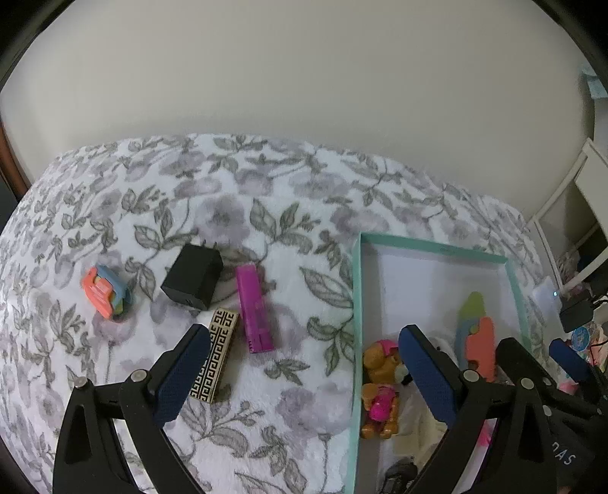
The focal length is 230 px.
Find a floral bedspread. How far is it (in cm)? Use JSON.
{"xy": [265, 189], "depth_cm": 27.4}
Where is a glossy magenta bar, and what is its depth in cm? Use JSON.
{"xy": [253, 309], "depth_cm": 18.9}
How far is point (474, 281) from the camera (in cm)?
22.8
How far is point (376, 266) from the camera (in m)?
0.226
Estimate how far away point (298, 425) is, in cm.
14.9
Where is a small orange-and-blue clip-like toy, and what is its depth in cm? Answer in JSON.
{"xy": [105, 291], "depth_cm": 16.6}
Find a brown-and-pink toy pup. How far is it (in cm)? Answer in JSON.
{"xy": [380, 384], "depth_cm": 13.9}
